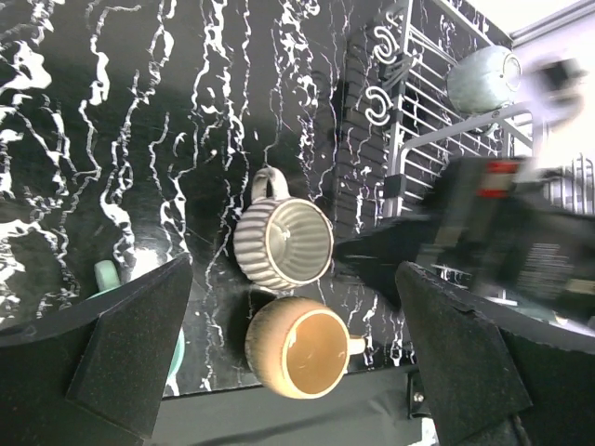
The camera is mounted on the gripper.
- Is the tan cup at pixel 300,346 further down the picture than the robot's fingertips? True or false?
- True.
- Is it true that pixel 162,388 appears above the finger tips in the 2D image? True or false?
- False.
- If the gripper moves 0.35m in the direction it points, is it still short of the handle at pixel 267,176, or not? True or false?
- false
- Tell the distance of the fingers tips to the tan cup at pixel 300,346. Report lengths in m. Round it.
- About 0.28m from the tan cup at pixel 300,346.
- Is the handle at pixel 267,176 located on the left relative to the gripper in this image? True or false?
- true
